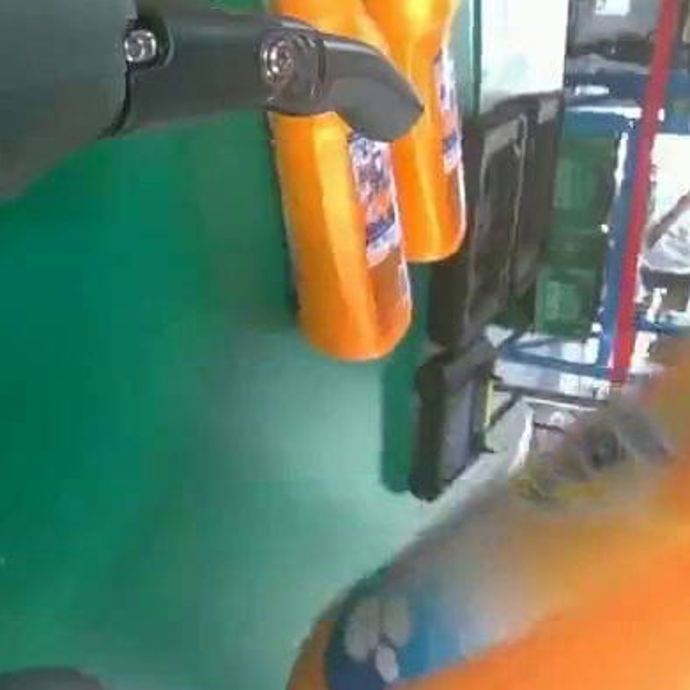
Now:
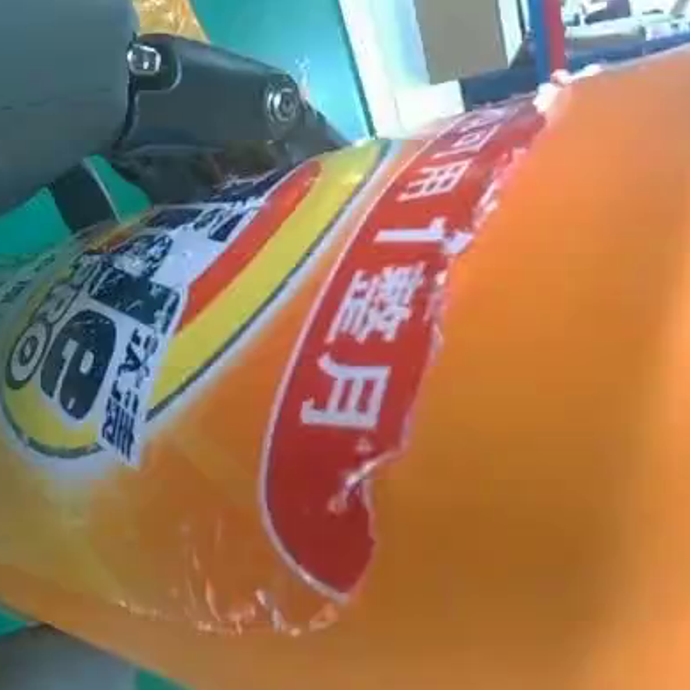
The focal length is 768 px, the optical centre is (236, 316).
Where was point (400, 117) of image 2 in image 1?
out of view
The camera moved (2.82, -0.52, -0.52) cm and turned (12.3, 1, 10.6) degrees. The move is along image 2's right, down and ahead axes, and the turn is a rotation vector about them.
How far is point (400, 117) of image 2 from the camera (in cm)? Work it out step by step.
In image 1: out of view, so can't triangulate
Depth ≈ 93.7 cm
